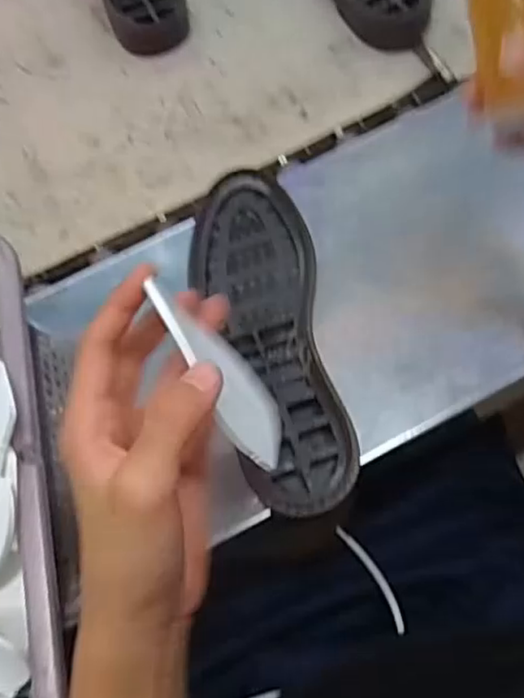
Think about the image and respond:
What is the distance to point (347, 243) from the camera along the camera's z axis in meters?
0.47

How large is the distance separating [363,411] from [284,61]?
1.131ft

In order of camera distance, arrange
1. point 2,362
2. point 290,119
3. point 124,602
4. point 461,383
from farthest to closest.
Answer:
point 290,119, point 461,383, point 2,362, point 124,602

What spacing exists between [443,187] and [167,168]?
0.23 metres

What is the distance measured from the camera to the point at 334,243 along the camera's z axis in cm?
47.1

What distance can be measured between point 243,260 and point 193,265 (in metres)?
0.04

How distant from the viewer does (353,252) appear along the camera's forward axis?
0.47m

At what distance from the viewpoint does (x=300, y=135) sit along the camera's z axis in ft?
1.81

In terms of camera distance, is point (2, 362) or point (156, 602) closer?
point (156, 602)

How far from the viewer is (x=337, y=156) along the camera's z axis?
1.626ft

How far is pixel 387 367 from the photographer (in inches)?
17.58

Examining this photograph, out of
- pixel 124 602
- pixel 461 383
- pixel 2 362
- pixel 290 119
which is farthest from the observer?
pixel 290 119

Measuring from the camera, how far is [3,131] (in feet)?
1.90

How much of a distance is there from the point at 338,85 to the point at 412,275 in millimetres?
210

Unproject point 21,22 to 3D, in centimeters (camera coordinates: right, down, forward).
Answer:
(-23.9, -32.6, 62.7)

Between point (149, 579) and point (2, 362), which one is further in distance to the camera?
point (2, 362)

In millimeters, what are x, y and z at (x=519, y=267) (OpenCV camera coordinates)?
(193, -61, 467)

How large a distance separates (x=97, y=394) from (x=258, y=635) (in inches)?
9.79

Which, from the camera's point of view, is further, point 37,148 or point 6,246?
point 37,148

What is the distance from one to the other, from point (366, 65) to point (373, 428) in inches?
13.36

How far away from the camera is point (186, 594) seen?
0.28 m

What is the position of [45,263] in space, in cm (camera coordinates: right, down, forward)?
(-17.7, -7.1, 52.4)

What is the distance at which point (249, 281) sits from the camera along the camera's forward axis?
1.532 ft
